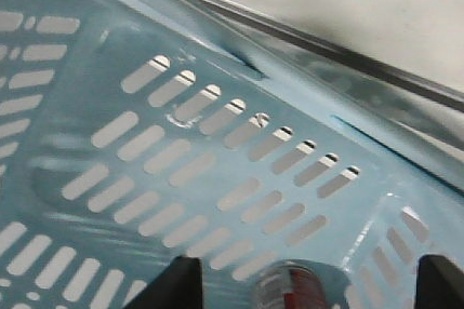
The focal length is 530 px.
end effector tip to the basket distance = 0.27 m
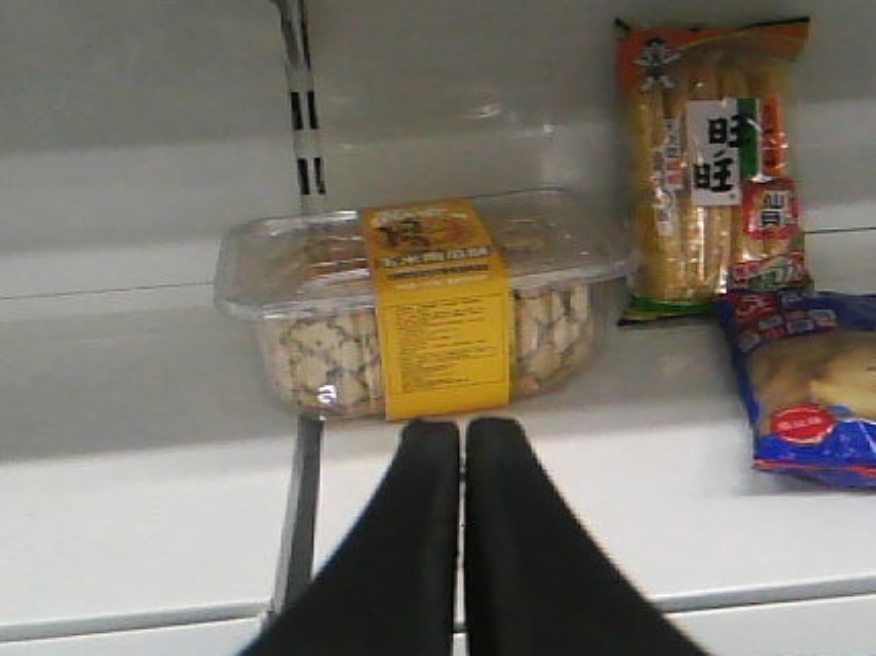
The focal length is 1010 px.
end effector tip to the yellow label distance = 0.44 m
